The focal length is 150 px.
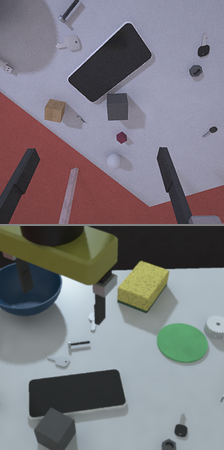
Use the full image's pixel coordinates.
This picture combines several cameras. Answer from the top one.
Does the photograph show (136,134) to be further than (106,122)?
Yes

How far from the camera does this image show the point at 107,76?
28.8cm

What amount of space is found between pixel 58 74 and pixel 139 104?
177 millimetres

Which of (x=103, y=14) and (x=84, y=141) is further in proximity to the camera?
(x=84, y=141)

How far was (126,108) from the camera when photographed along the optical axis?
0.956ft

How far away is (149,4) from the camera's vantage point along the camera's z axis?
0.228 metres

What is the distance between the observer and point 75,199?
2.505 m

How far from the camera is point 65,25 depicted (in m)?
0.245

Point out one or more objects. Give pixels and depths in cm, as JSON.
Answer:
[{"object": "nut", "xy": [197, 72], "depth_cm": 28.8}, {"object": "phone", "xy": [111, 63], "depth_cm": 27.3}, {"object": "key", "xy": [70, 43], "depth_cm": 25.8}, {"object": "block", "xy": [117, 106], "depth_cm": 28.9}, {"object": "bolt", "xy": [68, 12], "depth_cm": 22.8}]

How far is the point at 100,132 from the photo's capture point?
386 mm

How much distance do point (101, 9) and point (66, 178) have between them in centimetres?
227.5

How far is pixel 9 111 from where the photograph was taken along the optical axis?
144.3 centimetres

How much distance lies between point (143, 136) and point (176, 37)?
9.30 inches

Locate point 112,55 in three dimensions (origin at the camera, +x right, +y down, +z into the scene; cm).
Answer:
(0.1, -9.9, 26.5)

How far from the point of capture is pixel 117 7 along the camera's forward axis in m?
0.231

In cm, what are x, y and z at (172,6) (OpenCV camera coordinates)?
(9.3, -16.1, 23.0)

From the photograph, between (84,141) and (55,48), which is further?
(84,141)

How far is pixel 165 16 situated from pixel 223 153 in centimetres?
41.8
